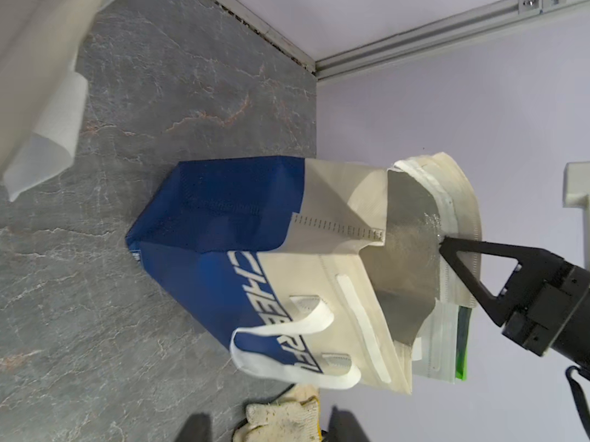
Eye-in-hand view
the bag at [290, 265] actual length:
31.9 centimeters.
shallower of the bag at [290, 265] and the white handle at [253, 363]:
The bag.
